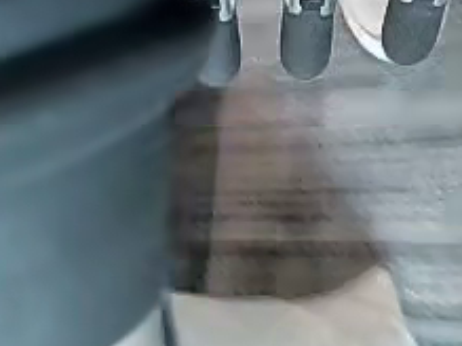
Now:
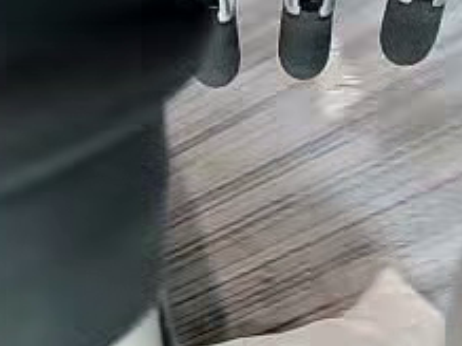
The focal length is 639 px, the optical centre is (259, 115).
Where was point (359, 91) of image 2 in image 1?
out of view
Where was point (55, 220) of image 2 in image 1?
on the gripper
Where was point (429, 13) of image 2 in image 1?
on the gripper
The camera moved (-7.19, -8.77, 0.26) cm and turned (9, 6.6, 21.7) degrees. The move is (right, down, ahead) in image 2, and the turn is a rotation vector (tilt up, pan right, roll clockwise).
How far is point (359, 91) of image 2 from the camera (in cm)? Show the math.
Match in image 1: out of view, so can't triangulate
Depth ~ 63.1 cm
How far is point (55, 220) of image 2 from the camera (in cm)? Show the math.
Match in image 1: it moves with the camera, so can't triangulate
Depth ~ 5.5 cm
